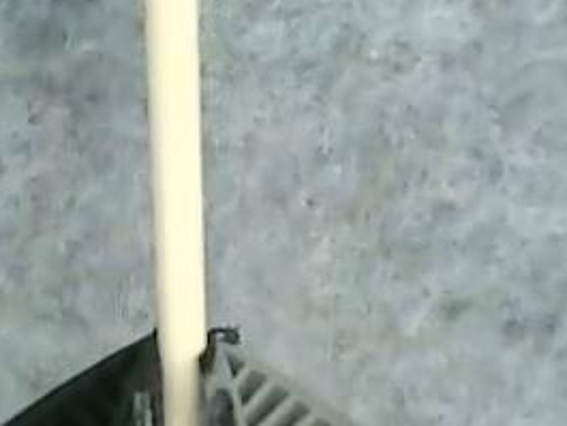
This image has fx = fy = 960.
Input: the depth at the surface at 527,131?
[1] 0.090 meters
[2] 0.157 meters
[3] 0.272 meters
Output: 2
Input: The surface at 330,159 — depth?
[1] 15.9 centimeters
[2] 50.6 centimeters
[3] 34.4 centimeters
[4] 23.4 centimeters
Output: 1
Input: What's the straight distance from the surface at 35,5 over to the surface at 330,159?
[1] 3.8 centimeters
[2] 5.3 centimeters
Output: 2
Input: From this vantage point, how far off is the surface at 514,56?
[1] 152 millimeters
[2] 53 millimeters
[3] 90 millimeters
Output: 1
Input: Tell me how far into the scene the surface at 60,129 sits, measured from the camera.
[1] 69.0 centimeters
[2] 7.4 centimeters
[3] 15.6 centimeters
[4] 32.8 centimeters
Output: 3
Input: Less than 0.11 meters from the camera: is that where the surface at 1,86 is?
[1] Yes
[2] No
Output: 2
